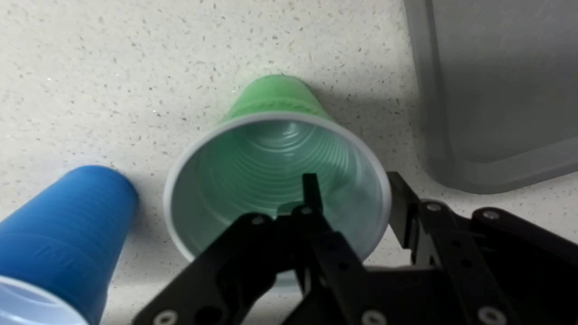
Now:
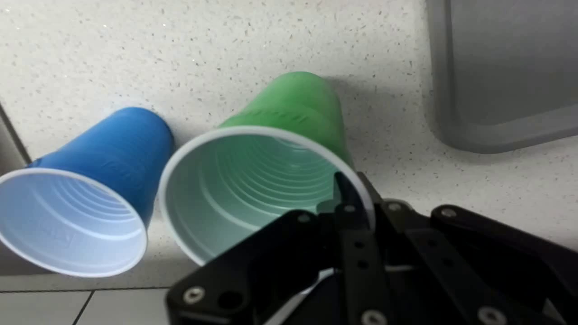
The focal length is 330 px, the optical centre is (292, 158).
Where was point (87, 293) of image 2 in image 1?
out of view
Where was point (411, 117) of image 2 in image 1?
[403, 158]
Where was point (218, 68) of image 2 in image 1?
[183, 118]
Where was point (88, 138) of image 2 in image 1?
[24, 215]
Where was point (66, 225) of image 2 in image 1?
[3, 317]
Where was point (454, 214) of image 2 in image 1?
on the gripper
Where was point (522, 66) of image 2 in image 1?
[520, 98]
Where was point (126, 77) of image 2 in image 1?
[79, 133]
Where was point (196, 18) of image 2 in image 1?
[153, 66]
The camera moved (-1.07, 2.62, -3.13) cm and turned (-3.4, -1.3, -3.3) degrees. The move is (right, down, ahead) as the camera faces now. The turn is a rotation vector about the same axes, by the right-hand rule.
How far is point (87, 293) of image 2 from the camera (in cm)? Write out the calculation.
Match in image 1: out of view, so can't triangulate
Depth by eye ≈ 41.9 cm
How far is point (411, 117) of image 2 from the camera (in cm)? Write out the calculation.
Match in image 1: (403, 158)
Lens distortion: small
Corrected for the turn = (403, 158) rotated by (3.4, 1.3, 3.3) degrees = (412, 145)
Shift in y = 145 - 117 = 28 px
Pixels from centre = 145 - 158 = -13 px
Depth = (focal length × move down - pixels from centre × move ahead) / shift = (330 × 2.62 - (-13) × (-3.13)) / 28 = (864.6 - 40.69) / 28 = 823.91 / 28 = 29.4 cm
